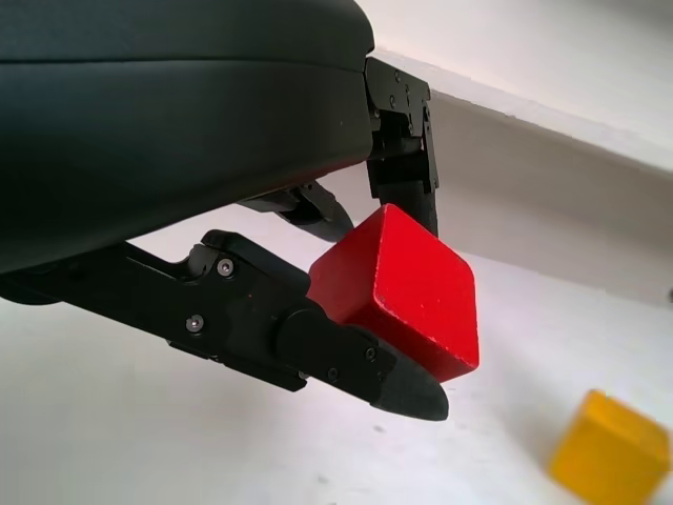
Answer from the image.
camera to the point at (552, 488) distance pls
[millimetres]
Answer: 146 millimetres
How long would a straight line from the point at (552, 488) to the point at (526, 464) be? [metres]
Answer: 0.011 metres
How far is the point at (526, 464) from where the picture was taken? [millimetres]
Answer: 152 millimetres
